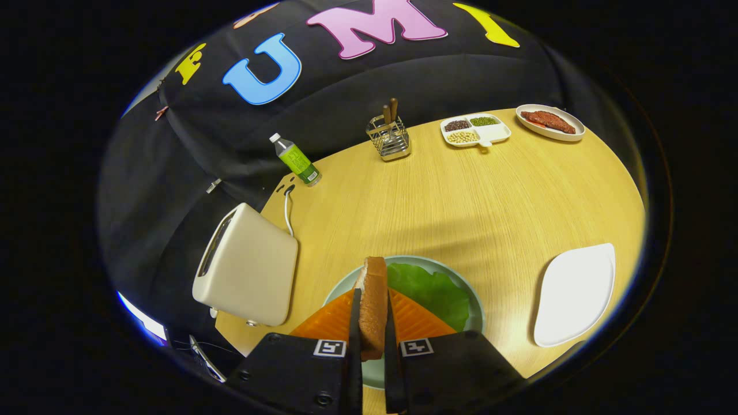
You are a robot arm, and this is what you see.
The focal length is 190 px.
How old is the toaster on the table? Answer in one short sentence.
I can't tell the toaster's age from a photo.
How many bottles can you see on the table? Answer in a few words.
Just one bottle.
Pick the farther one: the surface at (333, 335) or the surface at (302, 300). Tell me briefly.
The surface at (302, 300) is more distant.
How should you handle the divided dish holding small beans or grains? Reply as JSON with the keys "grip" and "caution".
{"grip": "hold it gently by the rim", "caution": "keep it level so the contents don't spill or mix"}
